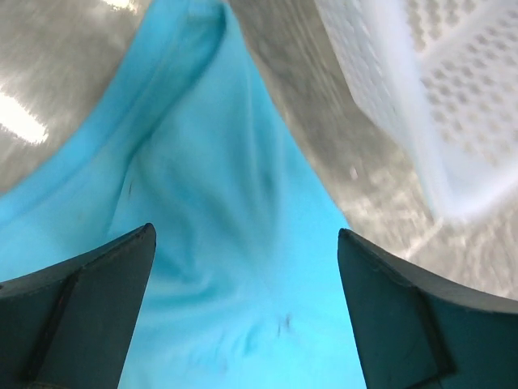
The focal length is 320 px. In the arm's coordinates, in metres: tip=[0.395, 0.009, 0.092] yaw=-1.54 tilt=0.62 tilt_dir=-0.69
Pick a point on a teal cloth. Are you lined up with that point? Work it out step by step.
Teal cloth: at (186, 149)
Where the gripper would land, going straight down: (201, 179)
Offset right in the image ≈ -0.008 m
Offset up in the image ≈ 0.022 m
Image right, in the arm's axes = (cos(yaw), sin(yaw)) = (cos(-1.54), sin(-1.54)) = (0.031, -1.000)
Image up, in the arm's axes = (-sin(yaw), cos(yaw)) = (1.000, 0.031)
Move = offset right × image right + offset up × image up = -0.008 × (0.031, -1.000) + 0.022 × (1.000, 0.031) = (0.022, 0.009) m
New position = tip + move = (0.395, 0.009) + (0.022, 0.009) = (0.417, 0.018) m
Distance to move = √(0.022² + 0.009²) = 0.024 m
Lined up (within 0.02 m)? 0.024 ≥ 0.02, so no
